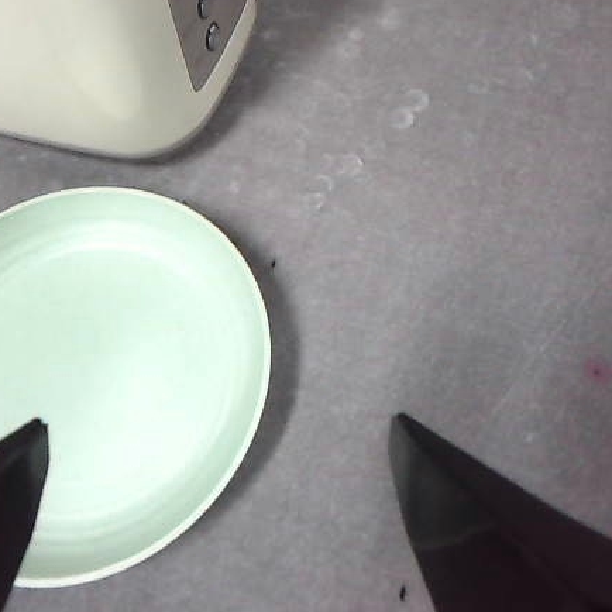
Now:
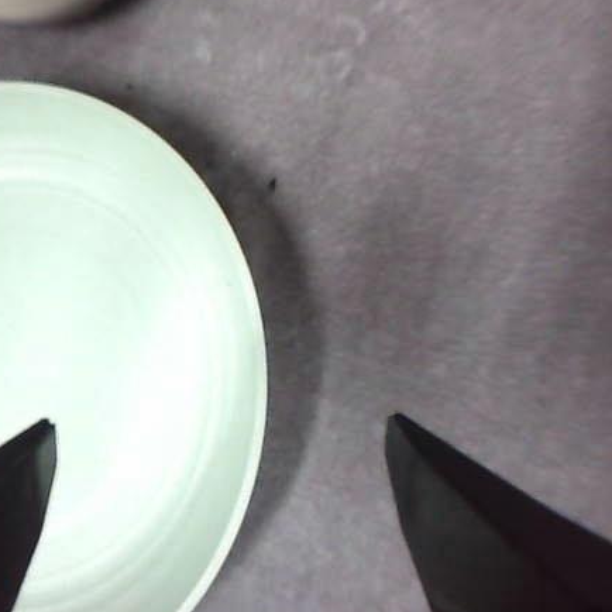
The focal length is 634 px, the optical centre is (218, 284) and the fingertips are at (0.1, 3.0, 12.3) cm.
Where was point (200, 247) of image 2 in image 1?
[228, 292]
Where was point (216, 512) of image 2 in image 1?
[223, 459]
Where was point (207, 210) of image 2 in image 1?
[238, 268]
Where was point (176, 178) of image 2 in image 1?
[220, 247]
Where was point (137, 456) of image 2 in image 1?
[171, 425]
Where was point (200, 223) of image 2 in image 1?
[231, 277]
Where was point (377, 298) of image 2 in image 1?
[336, 332]
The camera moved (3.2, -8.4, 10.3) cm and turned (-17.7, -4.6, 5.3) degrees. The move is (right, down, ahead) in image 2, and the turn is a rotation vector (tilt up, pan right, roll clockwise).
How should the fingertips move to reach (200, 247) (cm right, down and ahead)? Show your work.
Same point in image 1: (228, 292)
Lens distortion: small
With the camera's turn undone = (228, 292) rotated by (17.7, 4.6, -5.3) degrees = (272, 87)
Disparity in y = 87 - 247 = -160 px
Pixels from centre = 87 - 284 = -197 px
Depth = (focal length * move down - pixels from centre * move ahead) / disparity = (634 * (-8.4) - (-197) * 10.3) / (-160) = (-5325.6 - (-2029.1)) / (-160) = -3296.5 / (-160) = 20.6 cm
Right of the camera = (x - centre x) * depth / focal length = (200 - 218) * 20.6 / 634 = -0.6 cm
Down from the camera = (y - centre y) * depth / focal length = (247 - 284) * 20.6 / 634 = -1.2 cm
Offset = (right, down, depth) - fingertips = (-0.6, -1.2, 20.6) - (0.1, 3.0, 12.3) = (-0.7, -4.2, 8.3) cm
If I closed now, would that point be between the fingertips? no
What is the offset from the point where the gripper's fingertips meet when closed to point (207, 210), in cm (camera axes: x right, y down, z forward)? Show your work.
Same point in image 1: (238, 268)
Lens distortion: small
With the camera's turn undone = (238, 268) rotated by (17.7, 4.6, -5.3) degrees = (281, 59)
Disparity in y = 59 - 210 = -151 px
Pixels from centre = 59 - 284 = -225 px
Depth = (focal length * move down - pixels from centre * move ahead) / disparity = (634 * (-8.4) - (-225) * 10.3) / (-151) = (-5325.6 - (-2317.5)) / (-151) = -3008.1 / (-151) = 19.9 cm
Right of the camera = (x - centre x) * depth / focal length = (207 - 218) * 19.9 / 634 = -0.3 cm
Down from the camera = (y - centre y) * depth / focal length = (210 - 284) * 19.9 / 634 = -2.3 cm
Offset = (right, down, depth) - fingertips = (-0.3, -2.3, 19.9) - (0.1, 3.0, 12.3) = (-0.4, -5.3, 7.6) cm
If I closed now, would that point be between the fingertips? no
